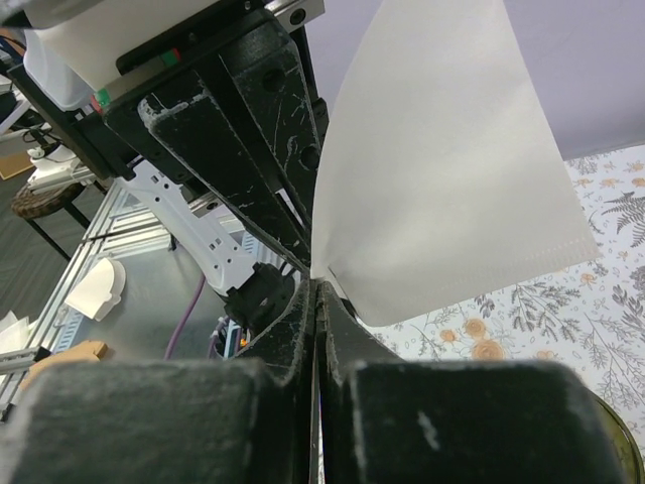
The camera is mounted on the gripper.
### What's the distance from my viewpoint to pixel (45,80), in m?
0.343

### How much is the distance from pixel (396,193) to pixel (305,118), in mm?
43

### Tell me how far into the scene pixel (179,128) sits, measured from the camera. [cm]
11.9

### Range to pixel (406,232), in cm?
15.4

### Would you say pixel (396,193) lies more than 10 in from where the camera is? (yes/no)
no

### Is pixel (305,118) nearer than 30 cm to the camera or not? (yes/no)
yes

